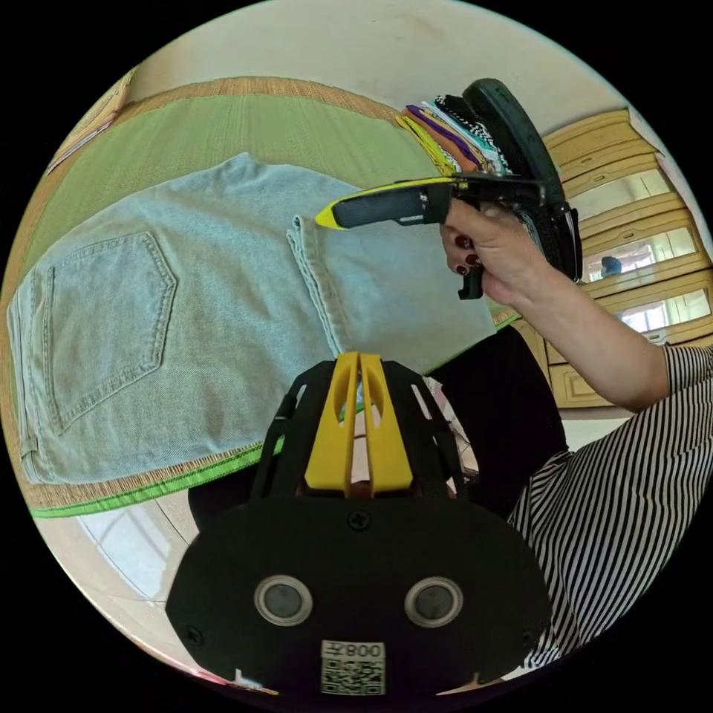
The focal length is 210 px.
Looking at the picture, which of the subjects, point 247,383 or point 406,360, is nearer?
point 247,383

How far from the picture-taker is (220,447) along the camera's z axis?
16.1 centimetres

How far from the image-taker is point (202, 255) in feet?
0.614

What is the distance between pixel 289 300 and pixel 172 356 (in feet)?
0.479

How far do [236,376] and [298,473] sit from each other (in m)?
0.167

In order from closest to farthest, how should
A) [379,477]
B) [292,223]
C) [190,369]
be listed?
[379,477]
[190,369]
[292,223]

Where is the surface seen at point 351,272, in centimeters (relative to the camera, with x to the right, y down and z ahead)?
(-1.1, -12.3, 26.6)

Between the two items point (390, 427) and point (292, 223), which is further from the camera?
point (292, 223)

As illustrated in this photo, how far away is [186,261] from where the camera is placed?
175 millimetres

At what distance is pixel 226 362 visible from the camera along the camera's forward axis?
7.41 inches

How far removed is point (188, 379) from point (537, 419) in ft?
1.982

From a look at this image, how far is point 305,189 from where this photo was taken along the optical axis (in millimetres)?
259

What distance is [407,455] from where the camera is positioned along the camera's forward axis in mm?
70

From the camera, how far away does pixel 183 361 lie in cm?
16.5

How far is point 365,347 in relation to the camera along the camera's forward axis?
0.258 meters

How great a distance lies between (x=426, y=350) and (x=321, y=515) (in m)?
0.283

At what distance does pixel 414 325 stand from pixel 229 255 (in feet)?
0.887

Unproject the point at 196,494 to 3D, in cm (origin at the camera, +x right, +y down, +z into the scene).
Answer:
(-18.6, 14.8, 16.3)

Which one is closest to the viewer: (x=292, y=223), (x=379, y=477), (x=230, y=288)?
(x=379, y=477)

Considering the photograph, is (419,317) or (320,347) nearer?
(320,347)

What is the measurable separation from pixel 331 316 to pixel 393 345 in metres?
0.092

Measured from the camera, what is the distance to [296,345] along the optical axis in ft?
0.753

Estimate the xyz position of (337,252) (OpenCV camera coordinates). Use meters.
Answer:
(-0.031, -0.151, 0.261)
